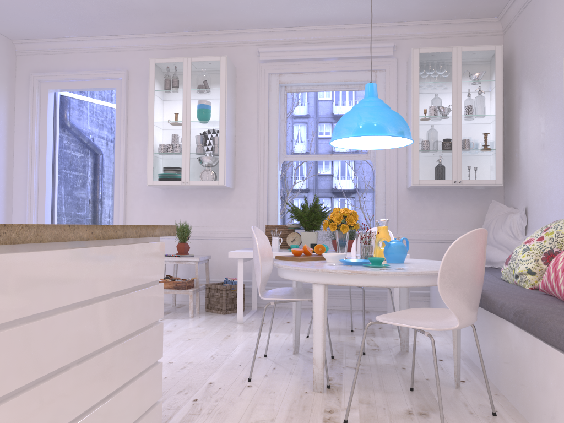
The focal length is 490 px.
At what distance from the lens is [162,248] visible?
193 cm

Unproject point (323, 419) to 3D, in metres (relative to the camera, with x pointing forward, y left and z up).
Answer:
(2.13, -0.18, -0.91)

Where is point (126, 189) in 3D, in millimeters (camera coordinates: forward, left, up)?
(5400, 1720, 241)

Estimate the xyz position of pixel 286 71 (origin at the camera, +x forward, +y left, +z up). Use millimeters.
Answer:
(5194, -44, 1485)

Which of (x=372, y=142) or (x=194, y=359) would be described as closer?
(x=194, y=359)

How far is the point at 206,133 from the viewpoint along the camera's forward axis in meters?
4.88

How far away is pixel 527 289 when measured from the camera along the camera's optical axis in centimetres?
282

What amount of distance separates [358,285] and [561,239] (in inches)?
53.6

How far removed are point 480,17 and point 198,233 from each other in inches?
142

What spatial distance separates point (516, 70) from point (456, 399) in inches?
131

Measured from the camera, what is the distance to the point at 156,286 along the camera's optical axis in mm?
1864

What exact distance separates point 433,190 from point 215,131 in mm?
2277

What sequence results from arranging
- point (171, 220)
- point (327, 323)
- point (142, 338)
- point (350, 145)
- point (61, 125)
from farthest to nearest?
point (61, 125) → point (171, 220) → point (350, 145) → point (327, 323) → point (142, 338)

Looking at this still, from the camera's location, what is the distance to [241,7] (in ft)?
15.3

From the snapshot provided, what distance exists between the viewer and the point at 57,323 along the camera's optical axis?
1236 millimetres

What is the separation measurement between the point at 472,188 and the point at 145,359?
3.99m

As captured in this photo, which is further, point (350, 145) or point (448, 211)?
point (448, 211)

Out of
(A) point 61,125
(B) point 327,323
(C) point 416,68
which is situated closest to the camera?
(B) point 327,323

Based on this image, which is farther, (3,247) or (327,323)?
(327,323)

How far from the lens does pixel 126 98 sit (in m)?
5.41

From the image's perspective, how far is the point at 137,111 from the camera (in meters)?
5.41

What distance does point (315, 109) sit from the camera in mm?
5288

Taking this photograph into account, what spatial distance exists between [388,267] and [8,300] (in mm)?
1931
